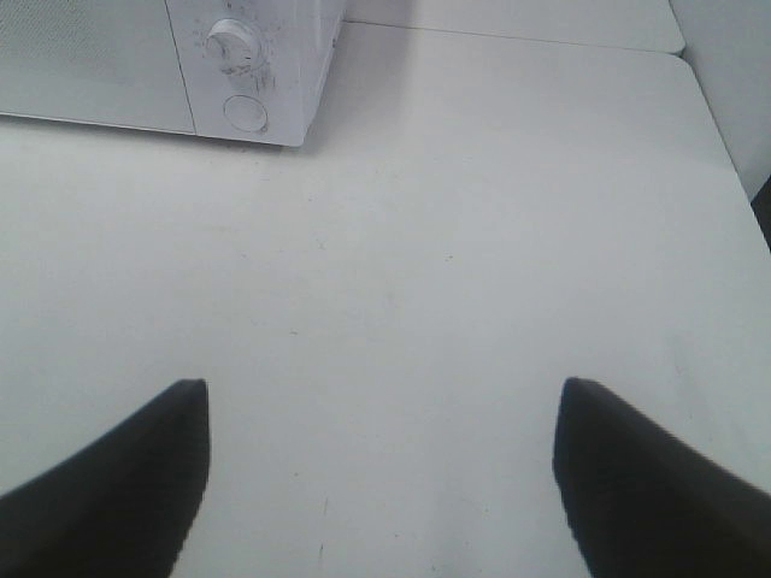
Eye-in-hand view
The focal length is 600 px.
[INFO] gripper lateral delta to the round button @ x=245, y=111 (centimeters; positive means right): -10.6
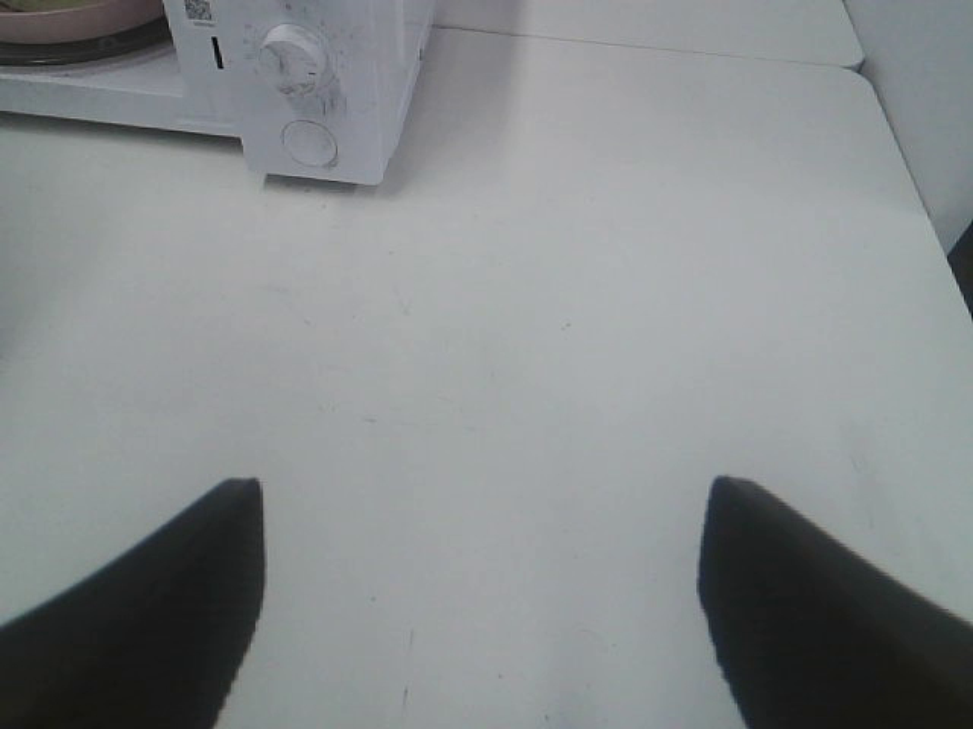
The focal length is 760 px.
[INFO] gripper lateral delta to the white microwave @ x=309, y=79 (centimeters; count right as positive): -9.4
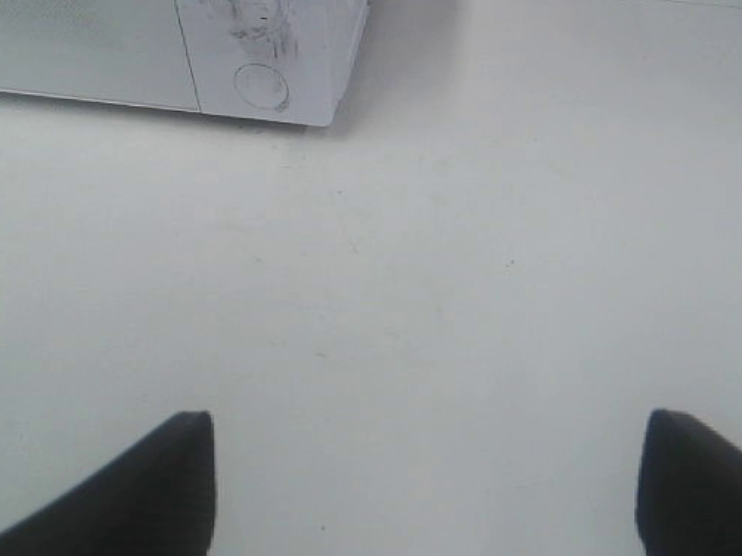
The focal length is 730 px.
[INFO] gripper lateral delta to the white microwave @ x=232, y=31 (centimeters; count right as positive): -11.1
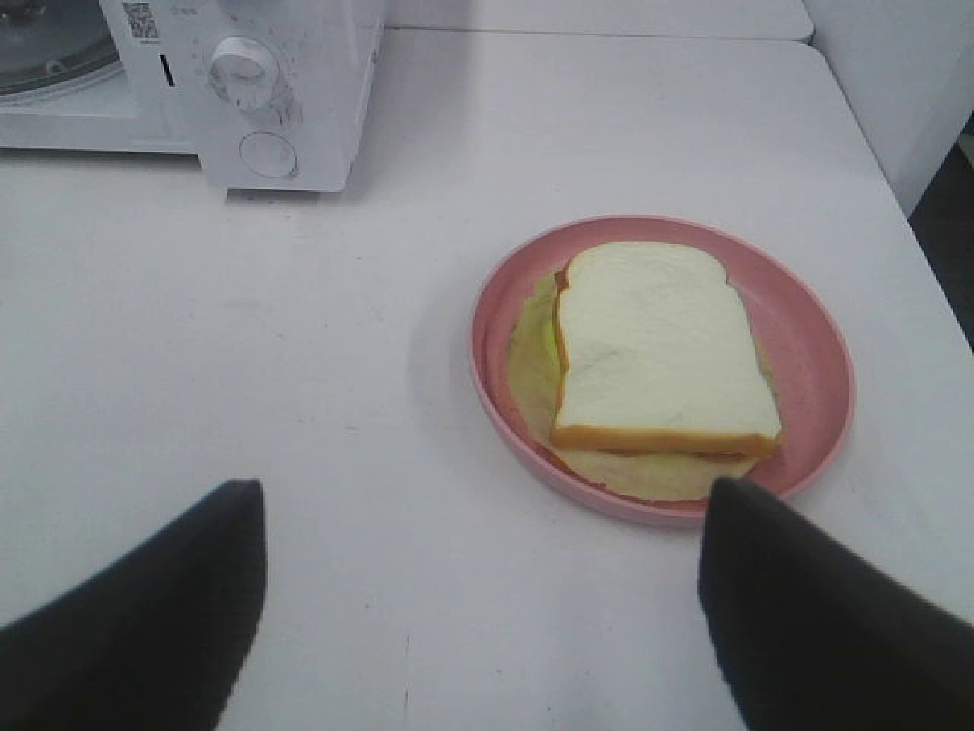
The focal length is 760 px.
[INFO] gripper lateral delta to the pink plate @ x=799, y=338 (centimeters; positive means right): +19.1
